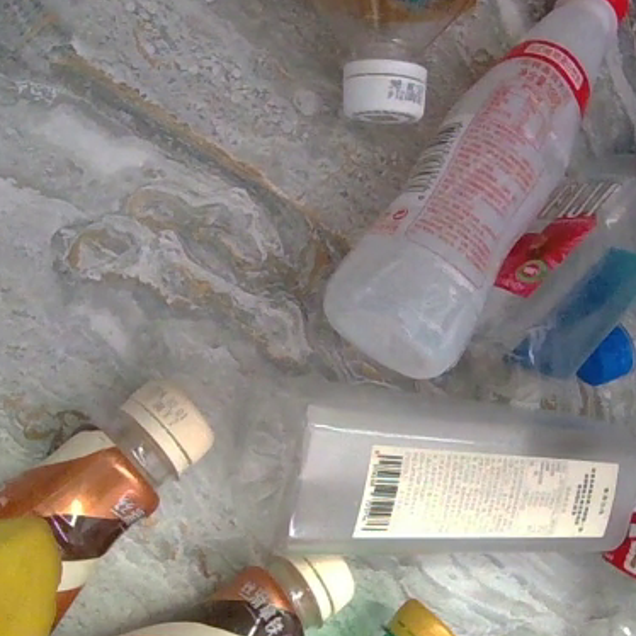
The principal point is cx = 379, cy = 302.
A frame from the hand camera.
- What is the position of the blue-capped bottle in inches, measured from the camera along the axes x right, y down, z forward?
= 3.8, -0.7, 11.1
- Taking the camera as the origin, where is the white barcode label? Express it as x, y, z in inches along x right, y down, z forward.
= 1.4, 2.8, 9.8
